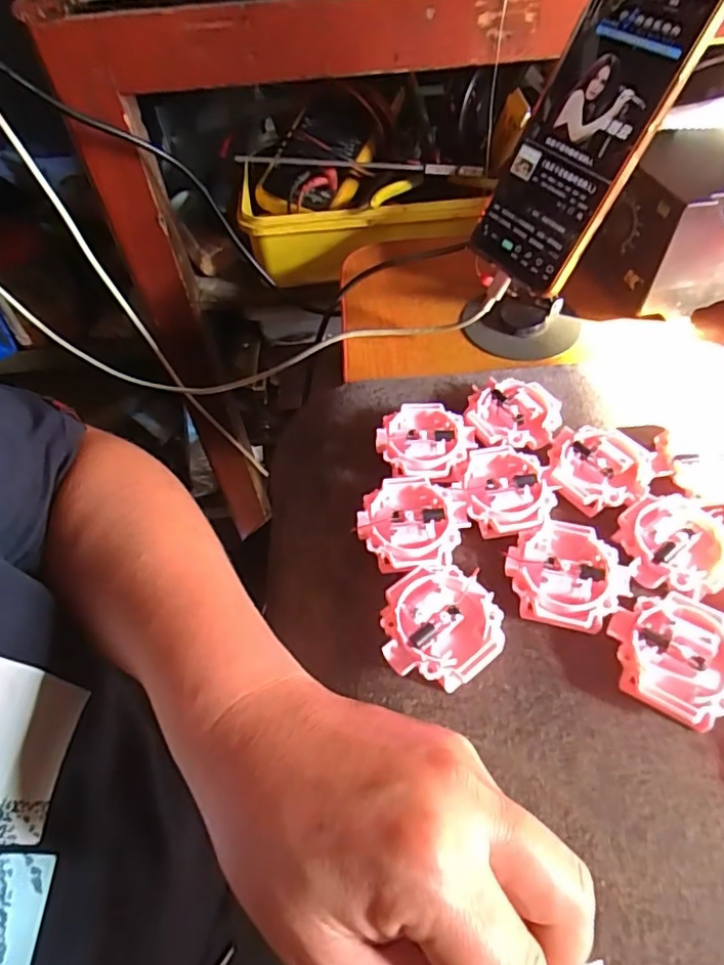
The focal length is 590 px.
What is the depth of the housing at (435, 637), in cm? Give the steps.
Edge pixels: (447, 566), (448, 693)
Real size: about 5.9 cm
Size in the image = sqrt((448 - 447)^2 + (693 - 566)^2) = 127 px
Depth = focal length * real size / size in the image = 590 * 5.9 / 127 = 27.4 cm
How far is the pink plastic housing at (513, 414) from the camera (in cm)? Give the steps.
Edge pixels: (463, 414), (562, 414)
Real size: about 5.9 cm
Size in the image = 562 - 463 = 99 px
Depth = focal length * real size / size in the image = 590 * 5.9 / 99 = 35.2 cm
